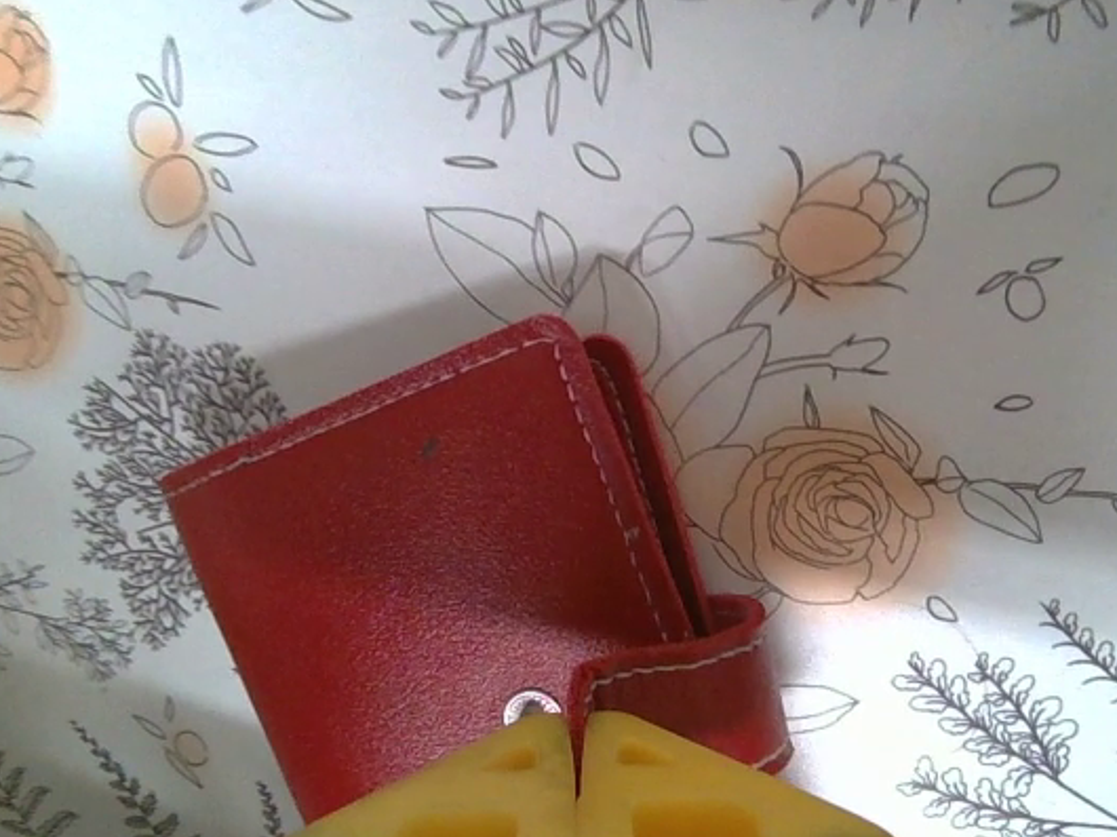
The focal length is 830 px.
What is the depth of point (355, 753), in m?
0.120
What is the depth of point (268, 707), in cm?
12.1
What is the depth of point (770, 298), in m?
0.113
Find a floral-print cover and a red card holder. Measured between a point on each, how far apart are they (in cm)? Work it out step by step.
Floral-print cover: at (888, 195), depth: about 10.6 cm
Red card holder: at (454, 547), depth: about 10.7 cm
Gap in the image plane: about 7.2 cm
Depth gap = 10.7 - 10.6 = 0.1 cm
Distance = sqrt(gap in the image plane^2 + depth gap^2) = sqrt(7.2^2 + 0.1^2) = 7.2 cm
